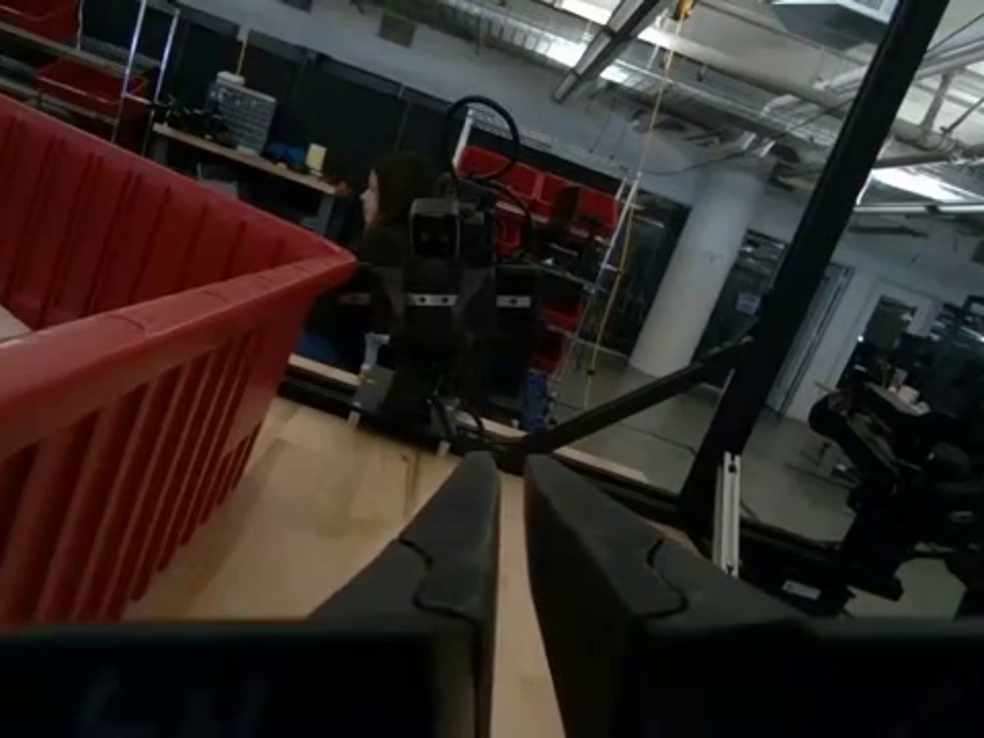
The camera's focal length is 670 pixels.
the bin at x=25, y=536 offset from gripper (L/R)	left by 0.13 m
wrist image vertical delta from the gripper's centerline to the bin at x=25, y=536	down by 0.05 m
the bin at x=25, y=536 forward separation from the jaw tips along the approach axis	0.06 m
